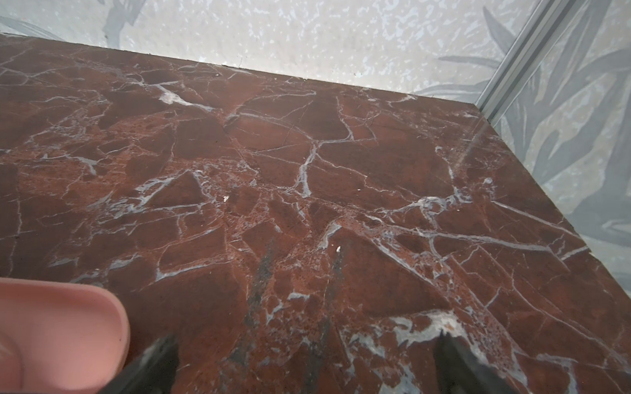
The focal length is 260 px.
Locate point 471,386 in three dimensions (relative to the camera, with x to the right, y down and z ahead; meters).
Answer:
(0.045, 0.051, 0.076)

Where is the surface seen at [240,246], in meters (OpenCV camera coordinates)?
(-0.057, 0.035, 0.192)

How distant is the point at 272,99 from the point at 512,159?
12.44 inches

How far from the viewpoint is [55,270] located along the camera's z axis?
157 millimetres

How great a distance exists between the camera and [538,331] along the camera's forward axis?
19.2 centimetres

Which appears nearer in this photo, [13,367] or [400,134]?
[13,367]

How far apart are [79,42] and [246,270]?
1.484ft

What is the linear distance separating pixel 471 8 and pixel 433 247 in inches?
13.58

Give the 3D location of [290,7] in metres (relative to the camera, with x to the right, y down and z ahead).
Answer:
(-0.036, -0.249, 0.365)

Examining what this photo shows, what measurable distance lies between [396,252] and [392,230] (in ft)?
0.067

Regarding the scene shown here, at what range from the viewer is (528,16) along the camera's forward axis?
1.259 ft

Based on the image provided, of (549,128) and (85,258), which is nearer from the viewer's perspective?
(85,258)

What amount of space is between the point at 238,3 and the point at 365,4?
0.581ft

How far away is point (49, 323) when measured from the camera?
135mm

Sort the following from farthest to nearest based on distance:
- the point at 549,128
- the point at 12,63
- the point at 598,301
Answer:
the point at 549,128 → the point at 12,63 → the point at 598,301

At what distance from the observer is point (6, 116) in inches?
9.24

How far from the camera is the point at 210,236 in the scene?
19.3cm

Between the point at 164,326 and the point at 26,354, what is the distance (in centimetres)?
6.4

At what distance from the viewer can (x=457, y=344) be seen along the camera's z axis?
0.087m

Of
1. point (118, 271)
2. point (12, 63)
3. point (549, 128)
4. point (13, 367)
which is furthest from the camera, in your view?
point (549, 128)

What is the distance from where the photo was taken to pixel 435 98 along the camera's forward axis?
417 millimetres

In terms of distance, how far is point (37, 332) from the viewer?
132 millimetres

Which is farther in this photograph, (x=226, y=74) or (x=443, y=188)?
(x=226, y=74)
